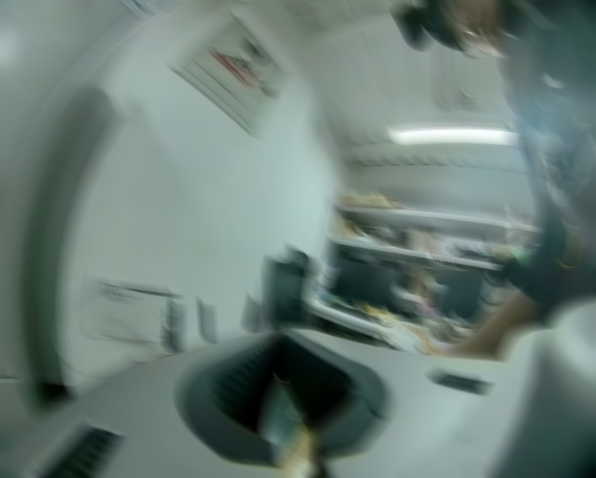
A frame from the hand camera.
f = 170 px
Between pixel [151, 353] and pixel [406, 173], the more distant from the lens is pixel [406, 173].
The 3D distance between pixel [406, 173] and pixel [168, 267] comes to 2.977 m.
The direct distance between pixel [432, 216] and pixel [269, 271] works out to 1.740 m.
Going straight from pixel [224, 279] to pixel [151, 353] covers 0.450 m.
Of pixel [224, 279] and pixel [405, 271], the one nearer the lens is pixel [224, 279].
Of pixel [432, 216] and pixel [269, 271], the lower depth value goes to pixel [269, 271].
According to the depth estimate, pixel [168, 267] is 0.538 m from the camera.
